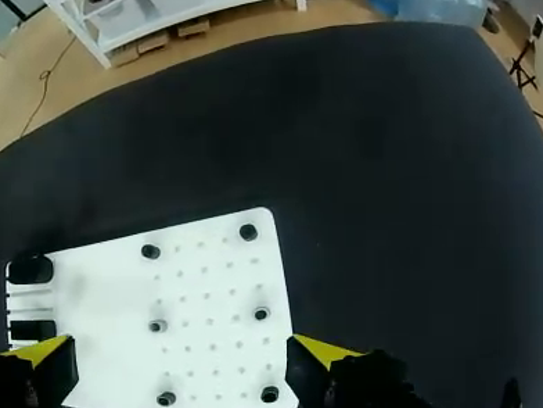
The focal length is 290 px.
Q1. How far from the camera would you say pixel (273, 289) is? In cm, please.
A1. 20.9 cm

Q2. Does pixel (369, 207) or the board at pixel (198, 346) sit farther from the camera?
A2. pixel (369, 207)

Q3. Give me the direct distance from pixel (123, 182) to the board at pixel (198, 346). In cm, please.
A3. 16.7 cm

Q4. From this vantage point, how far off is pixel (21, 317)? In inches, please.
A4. 8.1 in

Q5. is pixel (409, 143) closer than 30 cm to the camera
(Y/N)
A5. Y

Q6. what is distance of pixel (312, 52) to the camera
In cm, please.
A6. 28.8 cm

